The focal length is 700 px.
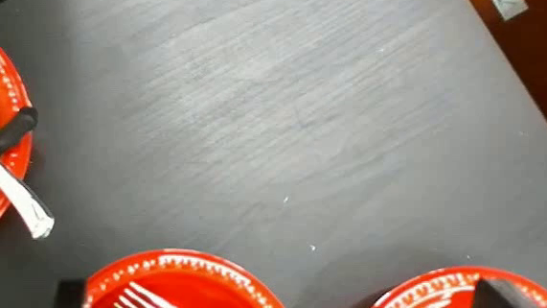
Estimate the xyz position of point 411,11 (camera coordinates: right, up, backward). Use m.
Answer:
(0.098, 0.103, -0.558)

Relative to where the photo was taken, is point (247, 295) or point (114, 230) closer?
point (247, 295)

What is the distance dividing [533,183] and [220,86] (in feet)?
0.786

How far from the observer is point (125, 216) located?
0.492m

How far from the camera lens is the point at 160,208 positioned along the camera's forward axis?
0.498 meters

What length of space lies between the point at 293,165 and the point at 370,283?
0.332 feet

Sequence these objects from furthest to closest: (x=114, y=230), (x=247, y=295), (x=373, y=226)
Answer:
(x=373, y=226), (x=114, y=230), (x=247, y=295)

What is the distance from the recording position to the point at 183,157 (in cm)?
50.7

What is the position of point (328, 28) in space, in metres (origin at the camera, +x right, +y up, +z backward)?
(0.037, 0.091, -0.543)

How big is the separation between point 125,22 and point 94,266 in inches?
7.02

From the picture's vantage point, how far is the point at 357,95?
540 mm

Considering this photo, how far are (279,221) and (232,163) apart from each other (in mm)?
54

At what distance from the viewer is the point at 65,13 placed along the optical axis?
50.4 cm

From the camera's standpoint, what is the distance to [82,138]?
49.4 cm

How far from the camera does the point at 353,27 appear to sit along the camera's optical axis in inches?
21.53

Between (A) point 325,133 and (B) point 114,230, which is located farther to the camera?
(A) point 325,133

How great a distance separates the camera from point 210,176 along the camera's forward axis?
0.509m

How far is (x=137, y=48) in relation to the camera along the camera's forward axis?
0.512 metres

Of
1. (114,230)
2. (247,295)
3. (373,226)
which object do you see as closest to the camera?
(247,295)

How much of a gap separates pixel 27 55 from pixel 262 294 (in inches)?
9.39

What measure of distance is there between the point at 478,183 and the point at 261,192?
0.160 metres

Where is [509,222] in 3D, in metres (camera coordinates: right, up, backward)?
(0.168, -0.051, -0.550)

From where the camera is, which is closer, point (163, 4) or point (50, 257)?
point (50, 257)
